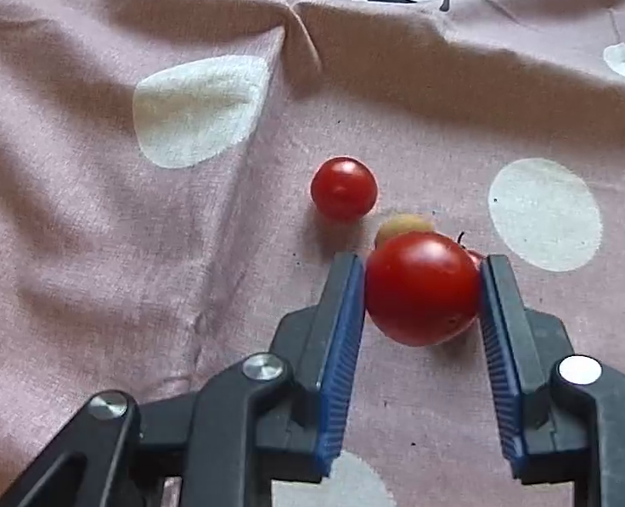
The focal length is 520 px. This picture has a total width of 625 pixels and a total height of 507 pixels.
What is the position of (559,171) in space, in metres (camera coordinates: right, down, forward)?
(0.137, -0.043, 0.266)

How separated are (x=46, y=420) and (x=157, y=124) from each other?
0.443 ft

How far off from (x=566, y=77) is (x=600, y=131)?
1.57 inches

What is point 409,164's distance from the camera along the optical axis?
255mm

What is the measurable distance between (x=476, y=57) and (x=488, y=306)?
20.5cm

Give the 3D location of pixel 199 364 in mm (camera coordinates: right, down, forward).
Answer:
(-40, 39, 176)

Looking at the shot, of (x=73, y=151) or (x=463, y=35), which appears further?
(x=463, y=35)

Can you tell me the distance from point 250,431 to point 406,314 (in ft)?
0.187

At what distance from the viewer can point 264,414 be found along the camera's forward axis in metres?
0.083

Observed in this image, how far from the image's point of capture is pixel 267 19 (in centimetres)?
24.6

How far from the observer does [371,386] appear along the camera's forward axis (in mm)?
202

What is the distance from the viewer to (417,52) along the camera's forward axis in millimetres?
262

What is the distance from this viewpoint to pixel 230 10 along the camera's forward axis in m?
0.247

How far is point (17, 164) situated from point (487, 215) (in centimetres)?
22.8

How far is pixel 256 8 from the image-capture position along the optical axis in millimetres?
245

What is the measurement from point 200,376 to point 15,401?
0.072 metres

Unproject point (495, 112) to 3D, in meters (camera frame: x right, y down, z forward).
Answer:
(0.101, -0.078, 0.269)

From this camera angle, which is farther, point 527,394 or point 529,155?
point 529,155

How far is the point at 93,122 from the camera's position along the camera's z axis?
22.9cm

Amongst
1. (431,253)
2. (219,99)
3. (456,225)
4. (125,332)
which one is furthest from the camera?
(456,225)

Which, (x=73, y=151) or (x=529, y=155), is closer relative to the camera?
(x=73, y=151)

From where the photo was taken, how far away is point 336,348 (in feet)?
0.308

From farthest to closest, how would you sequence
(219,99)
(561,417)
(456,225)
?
(456,225)
(219,99)
(561,417)
